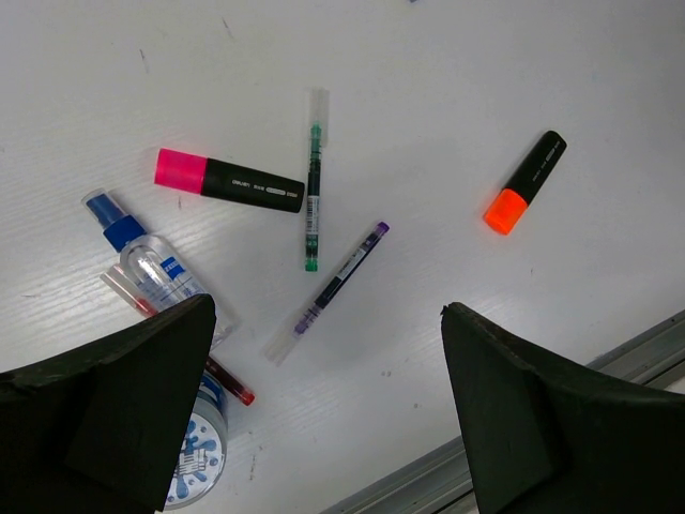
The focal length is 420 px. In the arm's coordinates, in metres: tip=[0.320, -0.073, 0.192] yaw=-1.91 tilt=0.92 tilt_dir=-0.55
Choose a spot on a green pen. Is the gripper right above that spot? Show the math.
Green pen: at (319, 95)
Where the gripper would land: (274, 283)
Gap right in the image ≈ 0.033 m
Gap up in the image ≈ 0.147 m
Image right, in the arm's axes = (cos(yaw), sin(yaw)) = (cos(-1.91), sin(-1.91)) = (-0.333, -0.943)
Image up, in the arm's axes = (-sin(yaw), cos(yaw)) = (0.943, -0.333)
Move = gap right × image right + gap up × image up = 0.033 × (-0.333, -0.943) + 0.147 × (0.943, -0.333) = (0.128, -0.080) m
Goal = tip + move = (0.320, -0.073) + (0.128, -0.080) = (0.448, -0.153) m
Length of the move = √(0.128² + (-0.080)²) = 0.151 m
Lined up (within 0.02 m)? 0.151 ≥ 0.02, so no
